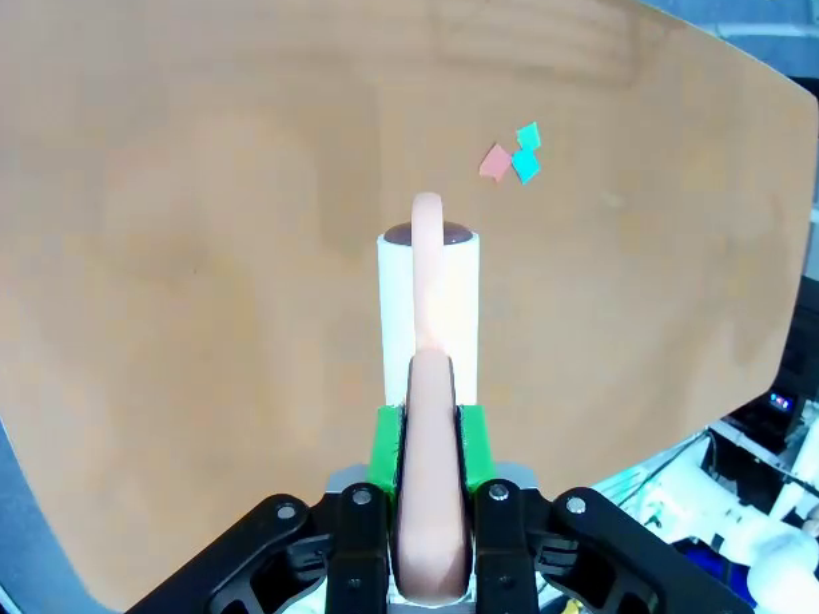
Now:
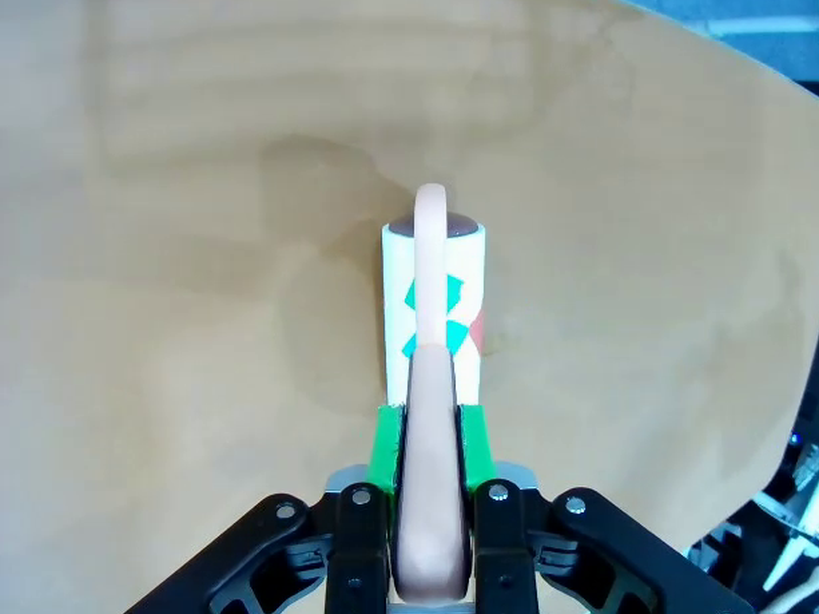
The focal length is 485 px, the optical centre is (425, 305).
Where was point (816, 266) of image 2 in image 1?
[798, 212]
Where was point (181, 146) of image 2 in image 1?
[487, 66]
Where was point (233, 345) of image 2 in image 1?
[499, 179]
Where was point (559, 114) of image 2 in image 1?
[648, 84]
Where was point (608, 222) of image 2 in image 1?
[670, 148]
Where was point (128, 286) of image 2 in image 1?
[453, 135]
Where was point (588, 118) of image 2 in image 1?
[662, 88]
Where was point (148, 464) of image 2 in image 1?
hidden
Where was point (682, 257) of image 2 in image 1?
[708, 178]
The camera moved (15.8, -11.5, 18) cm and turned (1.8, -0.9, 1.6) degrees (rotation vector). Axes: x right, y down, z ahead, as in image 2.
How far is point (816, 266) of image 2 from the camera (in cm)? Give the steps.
Same point in image 1: (798, 212)
Lens distortion: too large to triangulate
Estimated depth ≈ 49.5 cm
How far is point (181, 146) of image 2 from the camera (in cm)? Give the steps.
Same point in image 1: (487, 66)
Lens distortion: too large to triangulate
Estimated depth ≈ 18.6 cm
